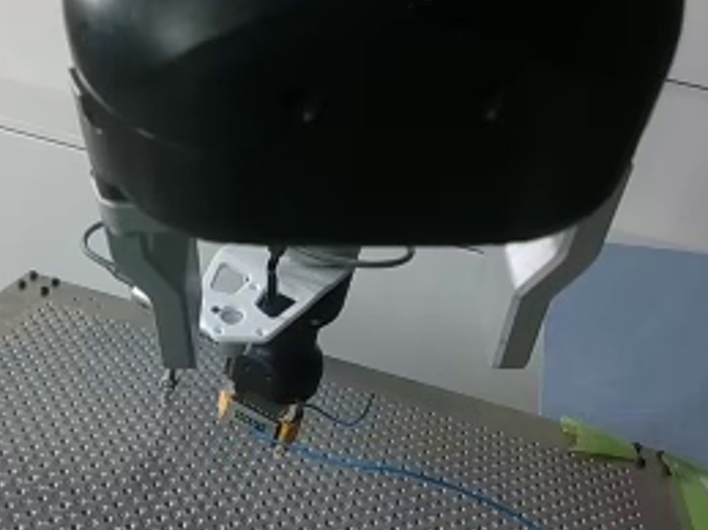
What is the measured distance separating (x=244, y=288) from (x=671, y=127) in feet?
3.866

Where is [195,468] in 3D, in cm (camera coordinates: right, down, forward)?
(-15.0, 19.3, 76.9)

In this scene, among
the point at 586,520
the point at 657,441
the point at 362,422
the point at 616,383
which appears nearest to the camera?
the point at 586,520

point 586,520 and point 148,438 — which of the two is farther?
point 586,520

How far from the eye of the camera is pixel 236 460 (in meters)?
0.796

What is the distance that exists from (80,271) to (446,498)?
0.989 metres

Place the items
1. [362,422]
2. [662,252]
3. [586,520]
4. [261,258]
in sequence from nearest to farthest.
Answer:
1. [261,258]
2. [586,520]
3. [362,422]
4. [662,252]

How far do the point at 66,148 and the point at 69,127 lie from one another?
0.070m

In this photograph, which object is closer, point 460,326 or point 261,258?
point 261,258

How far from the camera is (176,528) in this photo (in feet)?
2.268

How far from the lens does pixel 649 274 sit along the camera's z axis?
1.356 metres

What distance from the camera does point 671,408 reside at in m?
1.114

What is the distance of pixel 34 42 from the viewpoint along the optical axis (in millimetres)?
1661

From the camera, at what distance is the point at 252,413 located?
633mm

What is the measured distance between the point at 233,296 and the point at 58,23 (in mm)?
1332

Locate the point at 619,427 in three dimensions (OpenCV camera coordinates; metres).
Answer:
(0.335, 0.207, 1.081)

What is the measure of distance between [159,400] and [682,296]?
0.841 meters

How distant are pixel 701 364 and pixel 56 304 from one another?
86.7cm

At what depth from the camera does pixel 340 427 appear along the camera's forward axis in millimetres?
893

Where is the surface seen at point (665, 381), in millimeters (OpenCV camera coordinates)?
(418, 158, 1156)

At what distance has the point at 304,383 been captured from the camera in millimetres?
608

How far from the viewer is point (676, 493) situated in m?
0.936
